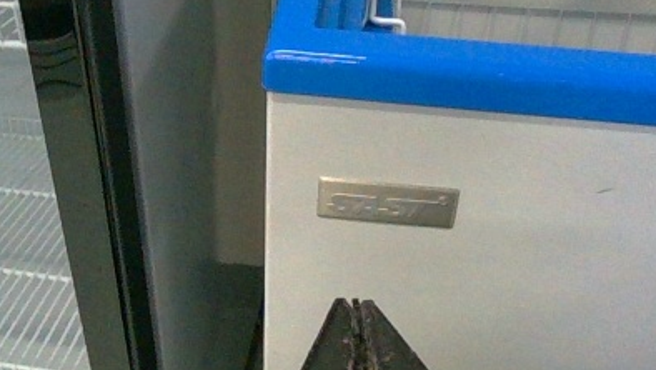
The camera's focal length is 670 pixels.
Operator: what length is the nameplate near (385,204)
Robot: Approx. 0.071 meters
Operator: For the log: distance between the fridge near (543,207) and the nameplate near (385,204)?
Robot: Approx. 0.079 meters
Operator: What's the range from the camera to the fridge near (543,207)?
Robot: Approx. 0.333 meters
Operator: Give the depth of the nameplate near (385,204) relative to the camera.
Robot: Approx. 0.342 meters
